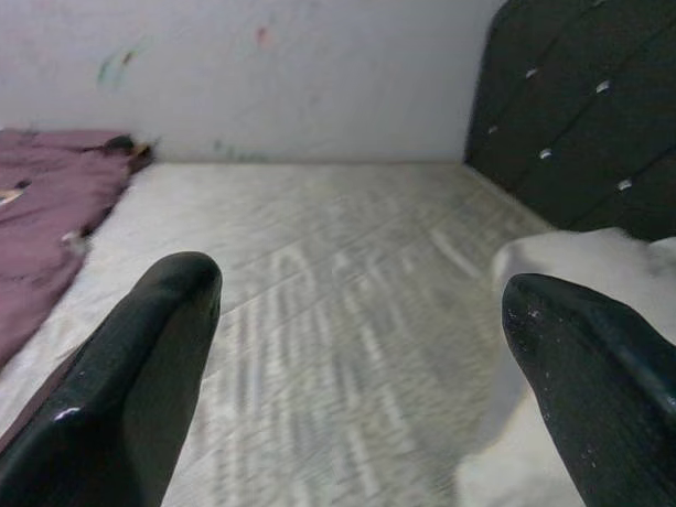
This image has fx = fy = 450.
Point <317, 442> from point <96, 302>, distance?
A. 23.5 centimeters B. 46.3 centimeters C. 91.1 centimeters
B
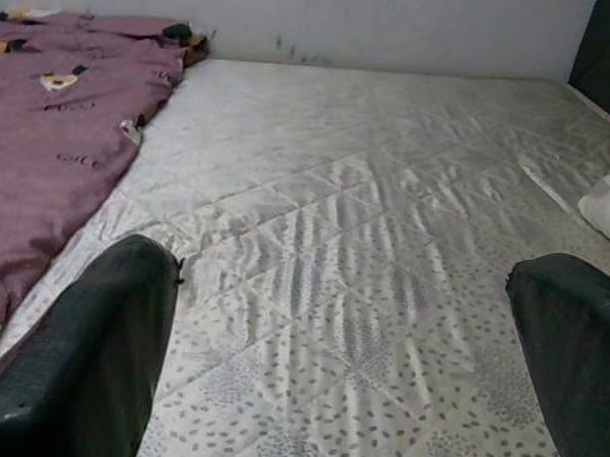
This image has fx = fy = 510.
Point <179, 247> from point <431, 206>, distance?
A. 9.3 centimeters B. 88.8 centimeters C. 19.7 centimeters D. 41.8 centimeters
D
